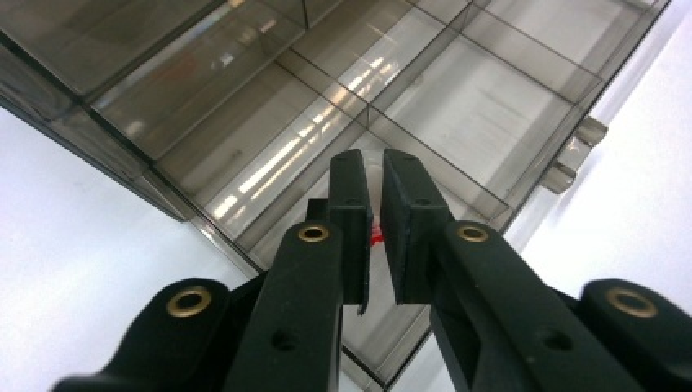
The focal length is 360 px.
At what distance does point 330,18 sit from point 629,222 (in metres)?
0.164

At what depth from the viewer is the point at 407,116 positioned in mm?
161

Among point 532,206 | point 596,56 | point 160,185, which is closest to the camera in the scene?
point 160,185

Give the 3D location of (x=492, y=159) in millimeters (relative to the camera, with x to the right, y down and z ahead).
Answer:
(63, -16, 152)

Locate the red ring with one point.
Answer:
(377, 236)

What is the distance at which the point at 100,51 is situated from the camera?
78mm

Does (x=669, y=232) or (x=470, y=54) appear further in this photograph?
(x=470, y=54)

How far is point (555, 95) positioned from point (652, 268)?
0.082 metres

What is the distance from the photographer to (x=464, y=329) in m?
0.070

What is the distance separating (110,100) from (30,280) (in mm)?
101

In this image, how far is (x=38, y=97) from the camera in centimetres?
7.4

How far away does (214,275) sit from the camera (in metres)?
0.137

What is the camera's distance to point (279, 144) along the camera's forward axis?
15.7cm

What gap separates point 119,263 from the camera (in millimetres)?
139

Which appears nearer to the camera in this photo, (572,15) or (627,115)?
(627,115)

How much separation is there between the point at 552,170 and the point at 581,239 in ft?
0.105

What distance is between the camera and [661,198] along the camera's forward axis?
143mm

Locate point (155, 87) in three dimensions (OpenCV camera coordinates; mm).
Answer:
(-51, -29, 94)
